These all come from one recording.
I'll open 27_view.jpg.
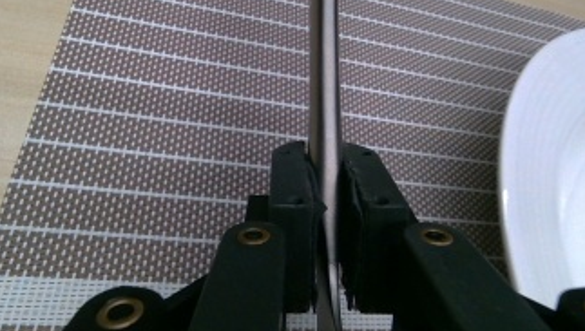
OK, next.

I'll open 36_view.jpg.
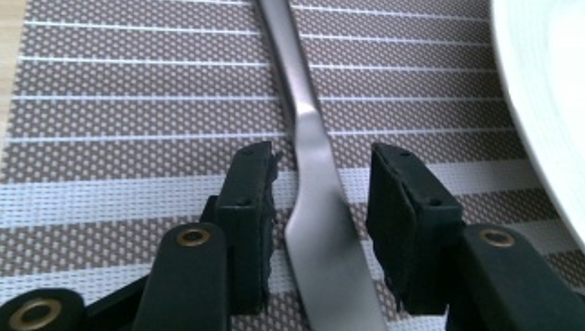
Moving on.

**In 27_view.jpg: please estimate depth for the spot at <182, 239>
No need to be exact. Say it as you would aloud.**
Four inches

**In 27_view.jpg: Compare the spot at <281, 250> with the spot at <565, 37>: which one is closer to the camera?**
The spot at <281, 250>

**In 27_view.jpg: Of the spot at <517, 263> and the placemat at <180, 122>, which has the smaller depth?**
The spot at <517, 263>

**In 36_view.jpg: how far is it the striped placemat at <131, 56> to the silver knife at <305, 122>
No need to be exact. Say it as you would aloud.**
Two inches

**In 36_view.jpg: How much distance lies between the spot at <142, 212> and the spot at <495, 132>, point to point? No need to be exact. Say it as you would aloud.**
Five inches

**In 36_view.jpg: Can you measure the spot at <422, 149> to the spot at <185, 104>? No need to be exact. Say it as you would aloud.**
Three inches

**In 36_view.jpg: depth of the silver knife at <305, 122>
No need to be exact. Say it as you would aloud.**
Four inches

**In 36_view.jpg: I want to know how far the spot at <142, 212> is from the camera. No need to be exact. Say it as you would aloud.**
Four inches

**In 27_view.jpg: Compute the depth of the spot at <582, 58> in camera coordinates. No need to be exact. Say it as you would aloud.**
Six inches

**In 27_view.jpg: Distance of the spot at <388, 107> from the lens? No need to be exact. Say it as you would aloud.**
Six inches

